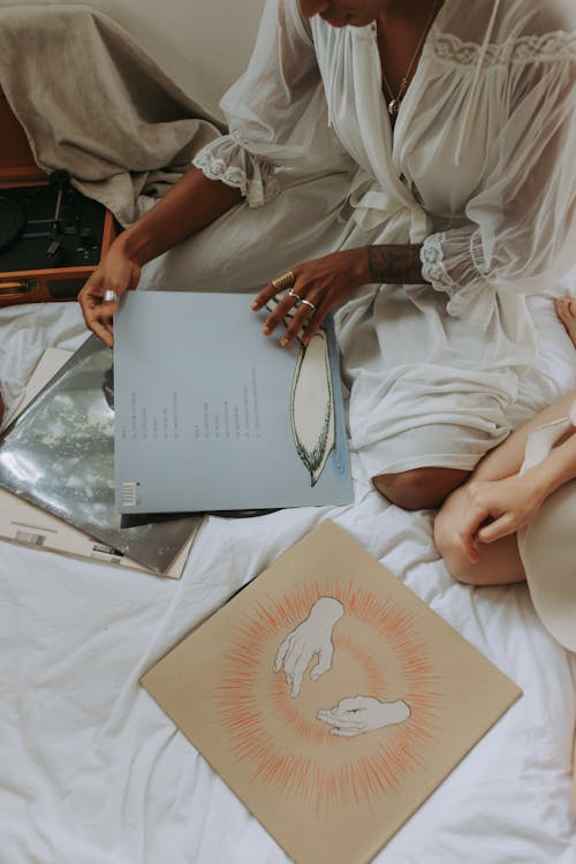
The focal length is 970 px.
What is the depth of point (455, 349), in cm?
126.2
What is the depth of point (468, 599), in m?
1.18
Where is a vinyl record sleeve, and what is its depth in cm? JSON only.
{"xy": [222, 409], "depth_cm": 126.7}
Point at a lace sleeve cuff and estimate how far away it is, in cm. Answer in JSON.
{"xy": [457, 270], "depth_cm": 123.7}
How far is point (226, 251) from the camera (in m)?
1.40
